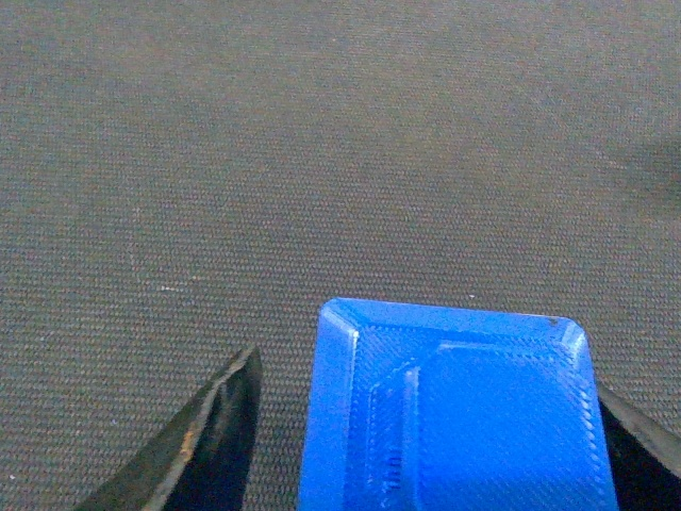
Question: Which has more distance from the camera: the spot at pixel column 291, row 295 or the spot at pixel column 565, row 155?
Answer: The spot at pixel column 565, row 155.

Question: Check whether the spot at pixel column 515, row 340 lies at a greater depth than the spot at pixel column 197, row 305. Yes or no?
Answer: No.

Question: How far does the spot at pixel column 158, row 290 lie from the point of view of this shot?
Answer: Around 14.7 cm.

Question: How far from the camera would you say the spot at pixel column 467, row 204 is?
Answer: Around 17.0 cm.

Question: Give me the range from the camera to the spot at pixel column 620, row 103.
Answer: Around 20.7 cm.

Question: What's the length of the vector from the spot at pixel column 158, row 290 to the spot at pixel column 291, row 295?
Answer: Around 4.5 cm.

